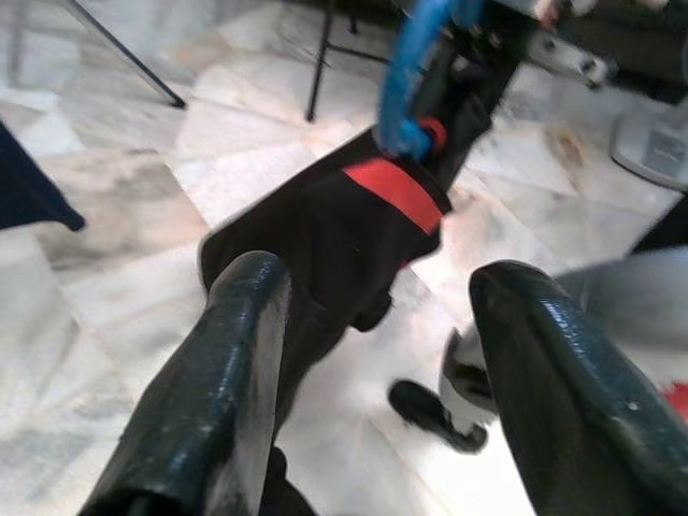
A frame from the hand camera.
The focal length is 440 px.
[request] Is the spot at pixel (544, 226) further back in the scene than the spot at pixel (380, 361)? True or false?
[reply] True.
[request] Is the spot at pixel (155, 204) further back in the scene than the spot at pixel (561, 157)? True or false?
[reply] False.
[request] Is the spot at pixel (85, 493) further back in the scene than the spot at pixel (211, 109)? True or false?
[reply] False.
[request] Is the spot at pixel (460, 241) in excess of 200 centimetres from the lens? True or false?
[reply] False.
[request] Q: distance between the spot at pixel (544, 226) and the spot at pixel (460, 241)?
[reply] 23 centimetres.
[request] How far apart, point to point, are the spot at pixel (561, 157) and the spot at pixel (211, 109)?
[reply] 97 centimetres.
